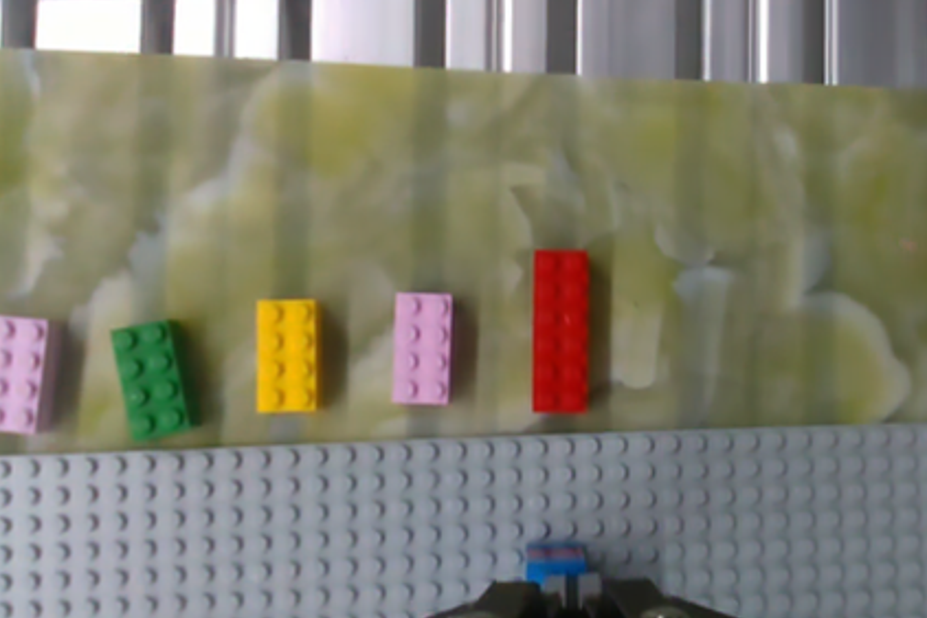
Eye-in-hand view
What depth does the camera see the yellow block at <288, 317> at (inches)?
~11.0in
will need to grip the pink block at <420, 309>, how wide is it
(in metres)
~0.015m
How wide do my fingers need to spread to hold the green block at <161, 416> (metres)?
~0.018m
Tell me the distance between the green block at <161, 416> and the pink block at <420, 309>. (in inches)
~3.0in
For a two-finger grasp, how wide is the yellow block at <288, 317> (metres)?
~0.016m
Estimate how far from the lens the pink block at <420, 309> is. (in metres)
~0.281m
